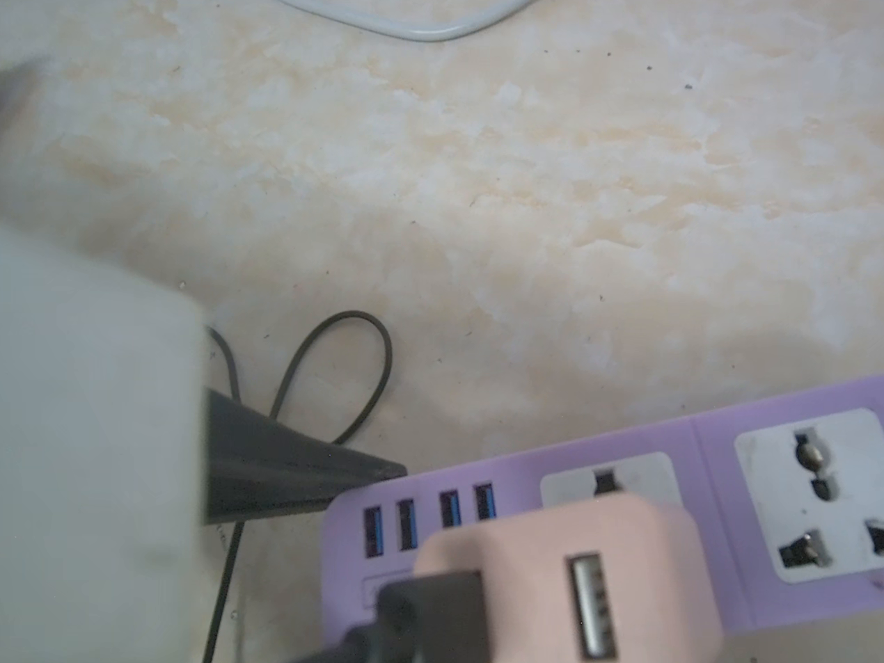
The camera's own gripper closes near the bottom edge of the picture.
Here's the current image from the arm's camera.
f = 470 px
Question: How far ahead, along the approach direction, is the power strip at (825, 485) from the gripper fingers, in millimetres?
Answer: 20 mm

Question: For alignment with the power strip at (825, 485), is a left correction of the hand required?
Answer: no

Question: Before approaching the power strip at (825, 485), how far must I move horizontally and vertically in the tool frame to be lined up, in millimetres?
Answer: right: 68 mm, then up: 26 mm

